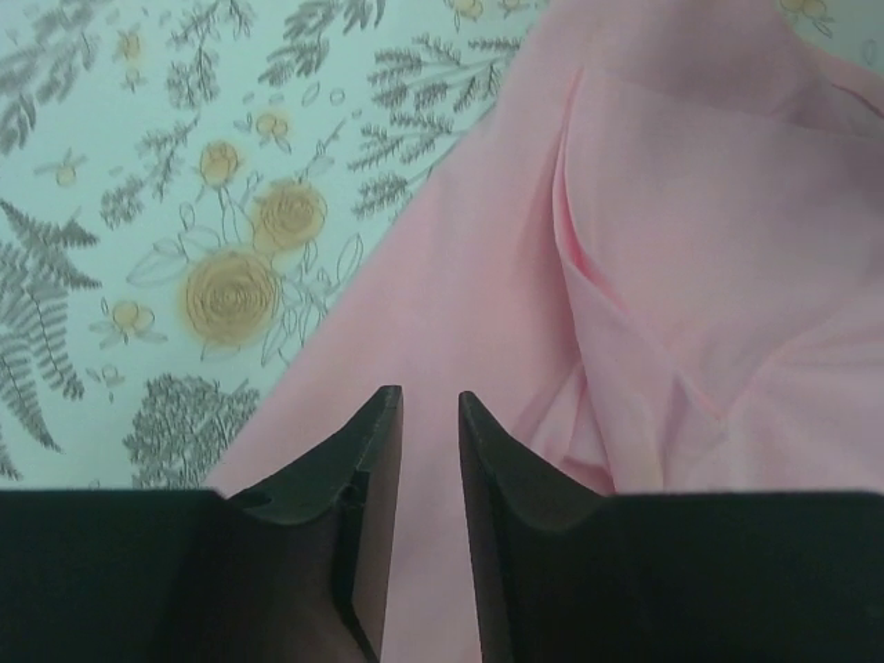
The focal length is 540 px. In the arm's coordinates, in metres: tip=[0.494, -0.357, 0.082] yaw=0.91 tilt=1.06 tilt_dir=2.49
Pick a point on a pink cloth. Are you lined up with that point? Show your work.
Pink cloth: pixel (640, 261)
Going straight down, the gripper lands at: (430, 411)
Error right in the picture: about 0.083 m
Error up in the picture: about 0.059 m
Picture right, in the arm's axes = (cos(yaw), sin(yaw)) = (cos(0.91), sin(0.91)) = (0.614, 0.790)
Picture up, in the arm's axes = (-sin(yaw), cos(yaw)) = (-0.790, 0.614)
Move = error right * picture right + error up * picture up = 0.083 * (0.614, 0.790) + 0.059 * (-0.790, 0.614) = (0.004, 0.102) m
New position = tip + move = (0.494, -0.357) + (0.004, 0.102) = (0.498, -0.255) m
Length of the move = sqrt(0.004^2 + 0.102^2) = 0.102 m
Lined up (within 0.02 m)? 0.102 >= 0.02, so no
